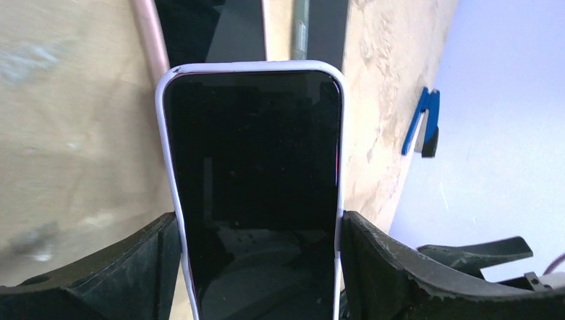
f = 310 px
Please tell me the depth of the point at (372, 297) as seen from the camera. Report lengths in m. approx. 0.098 m
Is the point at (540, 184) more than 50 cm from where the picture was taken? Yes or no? yes
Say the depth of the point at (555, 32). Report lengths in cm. approx. 67.2 cm
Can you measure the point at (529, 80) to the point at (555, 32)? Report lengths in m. approx. 0.109 m
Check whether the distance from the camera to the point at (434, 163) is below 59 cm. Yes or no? no
